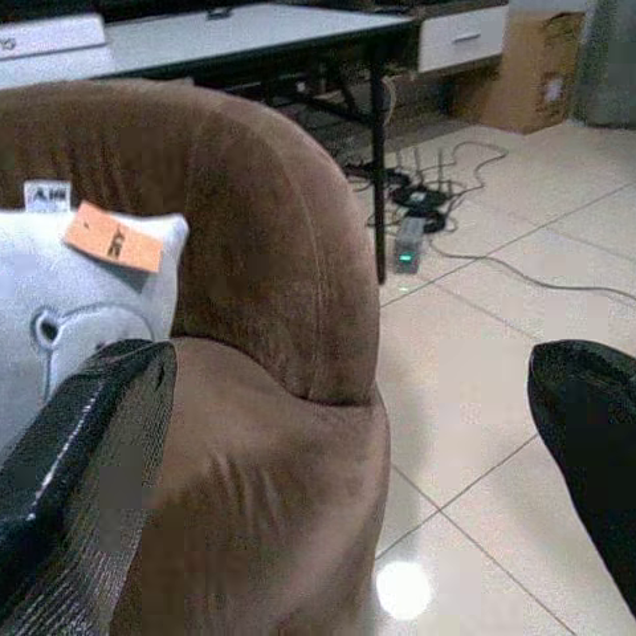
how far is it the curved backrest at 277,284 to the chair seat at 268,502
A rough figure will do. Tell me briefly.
10 inches or so.

